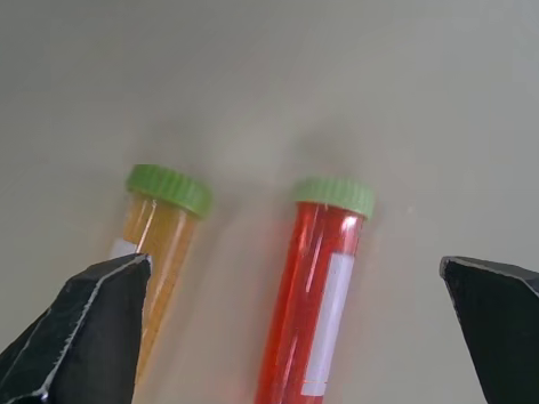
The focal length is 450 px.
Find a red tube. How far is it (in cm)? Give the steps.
Position in the image: (315, 309)
Endpoints: (272, 310), (339, 322)
Size in the image = √((339 - 272)² + (322 - 310)²) = 68 px
True size ≈ 2.8 cm
Distance from the camera = focal length × true size / size in the image = 450 × 2.8 / 68 = 18.5 cm
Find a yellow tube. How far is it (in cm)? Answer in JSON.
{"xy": [157, 237], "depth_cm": 17.8}
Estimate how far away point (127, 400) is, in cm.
8.0
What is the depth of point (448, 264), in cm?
9.9
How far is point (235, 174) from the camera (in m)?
0.206
